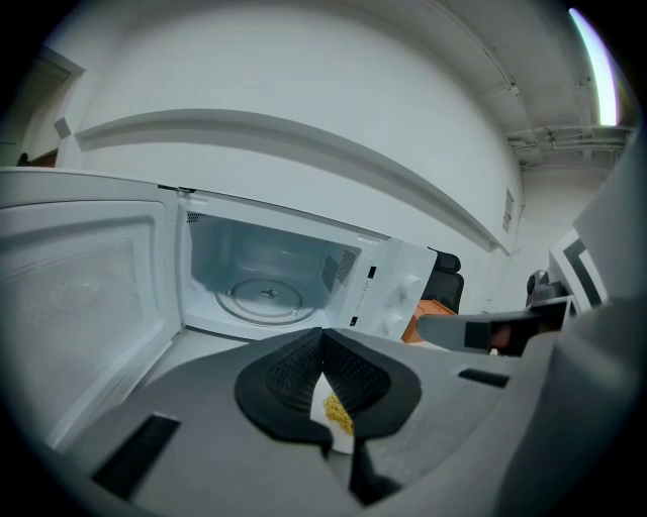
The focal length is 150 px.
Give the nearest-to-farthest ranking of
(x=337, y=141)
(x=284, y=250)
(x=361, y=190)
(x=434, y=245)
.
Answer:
(x=284, y=250) < (x=337, y=141) < (x=361, y=190) < (x=434, y=245)

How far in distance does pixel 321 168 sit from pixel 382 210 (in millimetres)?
504

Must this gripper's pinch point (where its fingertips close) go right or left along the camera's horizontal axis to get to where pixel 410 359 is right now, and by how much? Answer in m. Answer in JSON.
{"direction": "right", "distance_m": 0.034}

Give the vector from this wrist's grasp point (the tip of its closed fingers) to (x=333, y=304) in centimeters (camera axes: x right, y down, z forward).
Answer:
(1.5, 5.1, 21.2)

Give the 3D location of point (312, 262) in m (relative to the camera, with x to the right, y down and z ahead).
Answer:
(-0.033, 0.018, 0.518)

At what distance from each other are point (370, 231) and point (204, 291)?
0.358 meters

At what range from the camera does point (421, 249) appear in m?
0.230

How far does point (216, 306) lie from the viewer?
25.5 centimetres

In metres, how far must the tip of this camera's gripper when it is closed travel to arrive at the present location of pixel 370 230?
0.177

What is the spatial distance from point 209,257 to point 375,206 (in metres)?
0.991

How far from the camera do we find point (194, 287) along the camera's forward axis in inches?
9.96

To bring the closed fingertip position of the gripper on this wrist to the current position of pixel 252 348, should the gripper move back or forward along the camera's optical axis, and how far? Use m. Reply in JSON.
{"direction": "back", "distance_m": 0.037}

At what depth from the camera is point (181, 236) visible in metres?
0.181

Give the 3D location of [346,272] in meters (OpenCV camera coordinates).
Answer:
(0.046, 0.030, 0.294)

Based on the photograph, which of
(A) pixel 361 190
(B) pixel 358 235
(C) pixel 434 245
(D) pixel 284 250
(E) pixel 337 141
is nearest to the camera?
(B) pixel 358 235

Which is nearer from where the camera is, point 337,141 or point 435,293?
point 337,141

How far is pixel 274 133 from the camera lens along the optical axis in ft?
2.445

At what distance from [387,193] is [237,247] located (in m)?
1.005

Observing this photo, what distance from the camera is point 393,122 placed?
724 millimetres

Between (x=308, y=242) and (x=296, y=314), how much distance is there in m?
0.248

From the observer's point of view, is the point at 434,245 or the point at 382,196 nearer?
the point at 382,196

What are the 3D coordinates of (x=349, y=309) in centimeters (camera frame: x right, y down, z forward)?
(5.0, 9.9, 27.3)

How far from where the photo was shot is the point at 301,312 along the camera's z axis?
0.332 meters

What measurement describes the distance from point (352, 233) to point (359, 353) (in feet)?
0.615

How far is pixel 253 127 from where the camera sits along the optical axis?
2.298 ft

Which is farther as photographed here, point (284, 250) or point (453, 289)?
point (453, 289)

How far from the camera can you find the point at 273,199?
84.8 cm
